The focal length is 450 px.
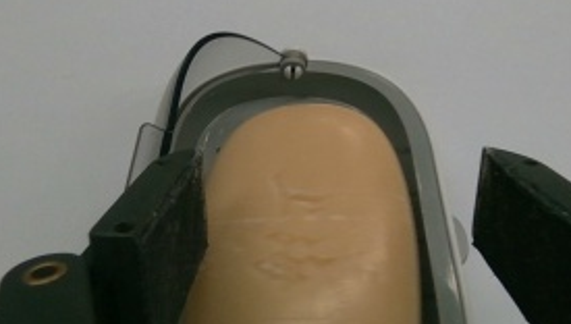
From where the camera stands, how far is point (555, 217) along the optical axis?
7.2 centimetres

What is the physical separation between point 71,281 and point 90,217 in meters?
0.12

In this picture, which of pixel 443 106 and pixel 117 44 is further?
pixel 117 44

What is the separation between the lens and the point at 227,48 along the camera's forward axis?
0.23 meters

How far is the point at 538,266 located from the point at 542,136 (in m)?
0.15

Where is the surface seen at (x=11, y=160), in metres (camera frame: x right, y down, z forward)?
(-0.115, 0.000, 0.191)

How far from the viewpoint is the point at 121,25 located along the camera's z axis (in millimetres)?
237

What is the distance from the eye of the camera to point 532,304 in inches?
3.08

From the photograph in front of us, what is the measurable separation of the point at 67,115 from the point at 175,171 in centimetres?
14.3

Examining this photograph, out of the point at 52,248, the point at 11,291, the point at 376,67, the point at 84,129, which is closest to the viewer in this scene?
the point at 11,291

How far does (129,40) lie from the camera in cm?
23.2

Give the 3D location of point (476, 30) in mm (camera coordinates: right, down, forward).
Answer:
(103, -71, 238)

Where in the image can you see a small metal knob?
(291, 63)

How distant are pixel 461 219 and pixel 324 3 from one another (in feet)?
0.46

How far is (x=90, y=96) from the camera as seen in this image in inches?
8.30

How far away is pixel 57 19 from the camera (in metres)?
0.24

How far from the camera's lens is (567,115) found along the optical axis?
0.21 metres

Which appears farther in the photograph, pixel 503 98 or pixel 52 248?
pixel 503 98
